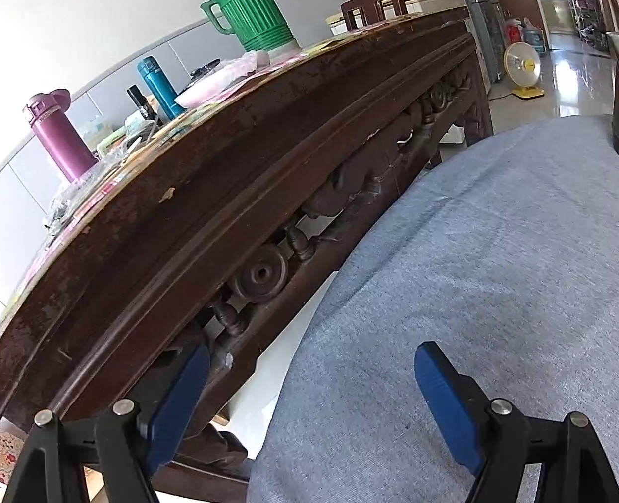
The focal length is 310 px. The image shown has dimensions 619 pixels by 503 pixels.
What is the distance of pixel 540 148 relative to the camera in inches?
13.12

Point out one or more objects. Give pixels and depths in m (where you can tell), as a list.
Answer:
- carved dark wooden sideboard [211, 202]: 0.226 m
- green thermos [250, 4]

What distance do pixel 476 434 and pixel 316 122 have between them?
27.7cm

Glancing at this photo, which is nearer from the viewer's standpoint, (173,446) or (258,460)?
(173,446)

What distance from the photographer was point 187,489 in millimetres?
259

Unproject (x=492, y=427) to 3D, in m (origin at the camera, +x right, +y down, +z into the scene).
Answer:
(0.049, 0.047, 0.060)

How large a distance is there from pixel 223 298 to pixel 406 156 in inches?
12.12

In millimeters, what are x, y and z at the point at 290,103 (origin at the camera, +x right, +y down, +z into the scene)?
(-17, -129, 244)

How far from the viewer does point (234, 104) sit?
0.689 ft

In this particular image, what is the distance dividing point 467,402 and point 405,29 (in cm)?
44.5

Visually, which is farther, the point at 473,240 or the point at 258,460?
the point at 473,240

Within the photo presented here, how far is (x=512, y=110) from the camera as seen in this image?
1.57 meters

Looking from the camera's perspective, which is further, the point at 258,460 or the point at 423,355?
the point at 258,460

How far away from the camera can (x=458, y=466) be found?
5.93 inches

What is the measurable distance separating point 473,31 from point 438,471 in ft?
8.27

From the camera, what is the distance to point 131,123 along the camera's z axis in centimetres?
82.7

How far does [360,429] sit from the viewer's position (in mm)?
205

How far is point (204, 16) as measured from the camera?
3.259ft
